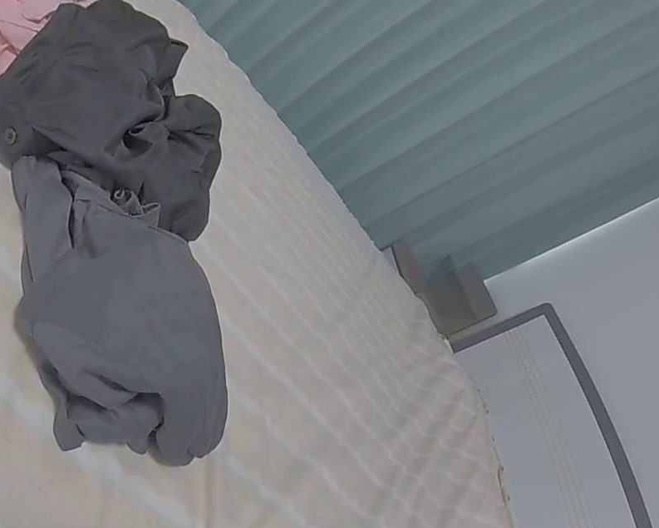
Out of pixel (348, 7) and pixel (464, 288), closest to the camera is pixel (348, 7).
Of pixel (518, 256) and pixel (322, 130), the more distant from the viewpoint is pixel (518, 256).
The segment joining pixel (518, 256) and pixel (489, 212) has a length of 0.29 m.
